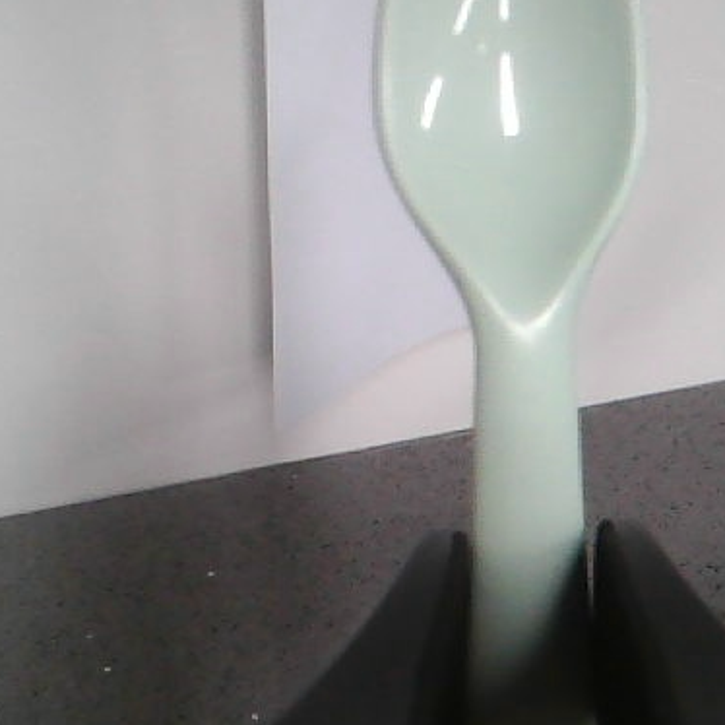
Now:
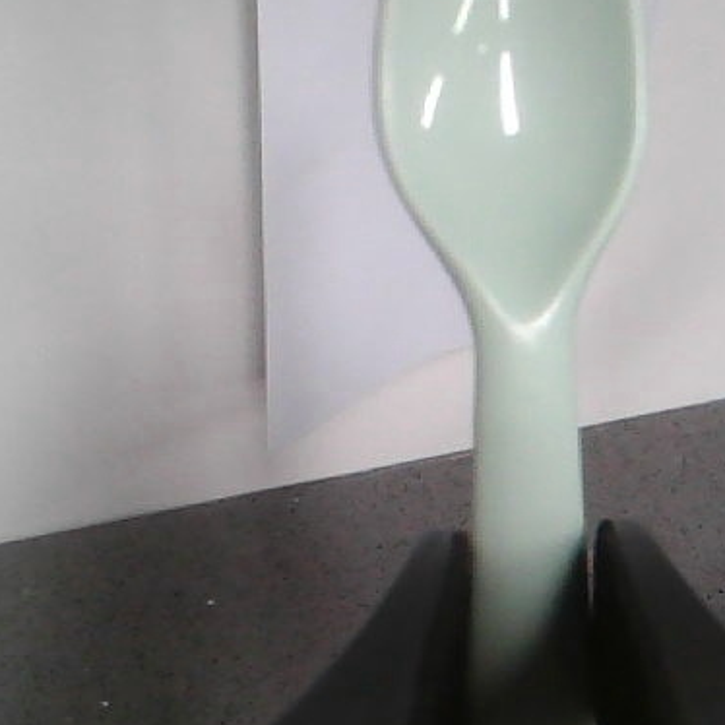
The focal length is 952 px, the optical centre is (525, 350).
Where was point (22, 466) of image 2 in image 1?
[27, 439]
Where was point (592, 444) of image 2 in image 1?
[586, 426]
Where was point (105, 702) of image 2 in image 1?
[107, 667]
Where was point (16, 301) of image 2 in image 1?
[22, 275]
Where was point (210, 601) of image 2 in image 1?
[210, 573]
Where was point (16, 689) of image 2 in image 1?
[21, 654]
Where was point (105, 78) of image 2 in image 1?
[110, 56]
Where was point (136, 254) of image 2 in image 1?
[139, 230]
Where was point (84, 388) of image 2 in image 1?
[88, 363]
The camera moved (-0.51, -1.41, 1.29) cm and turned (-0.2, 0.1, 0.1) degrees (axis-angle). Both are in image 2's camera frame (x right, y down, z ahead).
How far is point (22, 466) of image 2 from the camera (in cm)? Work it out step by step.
Same point in image 1: (27, 439)
Lens distortion: small
With the camera's turn undone = (27, 439) rotated by (0.2, -0.1, -0.1) degrees = (25, 437)
Parallax in y = 437 − 466 = -29 px
Pixels from centre = 437 − 350 = 87 px
Depth = (focal length × move down − pixels from centre × move ahead) / parallax = (952 × (-1.41) − 87 × 1.29) / (-29) = (-1342.32 − 112.23) / (-29) = -1454.55 / (-29) = 50.2 cm
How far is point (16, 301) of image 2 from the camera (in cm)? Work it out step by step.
Same point in image 1: (22, 275)
Lens distortion: small
With the camera's turn undone = (22, 275) rotated by (0.2, -0.1, -0.1) degrees = (20, 272)
Parallax in y = 272 − 301 = -29 px
Pixels from centre = 272 − 350 = -78 px
Depth = (focal length × move down − pixels from centre × move ahead) / parallax = (952 × (-1.41) − (-78) × 1.29) / (-29) = (-1342.32 − (-100.62)) / (-29) = -1241.7 / (-29) = 42.8 cm
